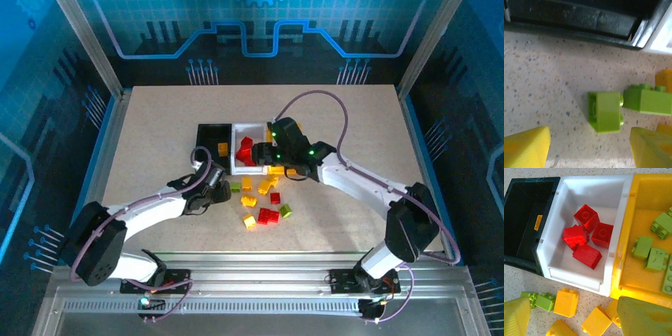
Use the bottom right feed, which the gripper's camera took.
Input: What's the left-right separation from the fingertips to the yellow bin at 624,236?
1. right 67 mm
2. left 67 mm
Output: 1
Input: Say how far the tool tip is from the black bin at 522,226.
1. 285 mm
2. 1359 mm
3. 622 mm
Output: 1
Input: If we only count the gripper's forward direction, how far is the yellow bin at 624,236 from the fingertips?
1. 103 mm
2. 178 mm
Output: 1
Input: How far forward, along the gripper's axis, is the white bin at 574,276 from the tips of the jaws?
1. 118 mm
2. 221 mm
Output: 1
